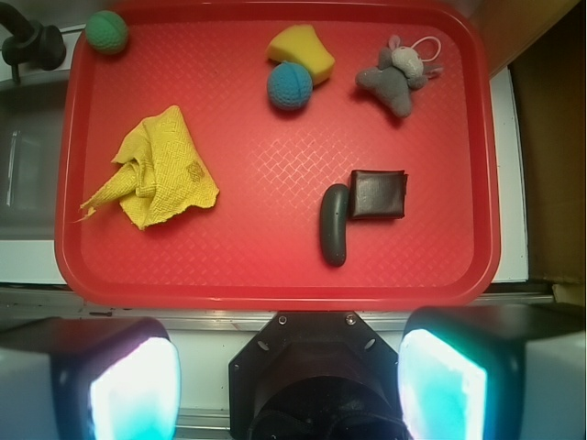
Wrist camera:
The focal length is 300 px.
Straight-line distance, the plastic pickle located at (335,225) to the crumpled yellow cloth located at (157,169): 15 centimeters.
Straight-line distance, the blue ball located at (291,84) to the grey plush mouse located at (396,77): 9 centimeters.
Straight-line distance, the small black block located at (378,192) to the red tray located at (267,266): 12 centimeters.
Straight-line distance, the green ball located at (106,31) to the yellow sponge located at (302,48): 19 centimeters.
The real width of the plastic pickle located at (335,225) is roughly 2 centimeters.
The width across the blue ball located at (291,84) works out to 4 centimeters.
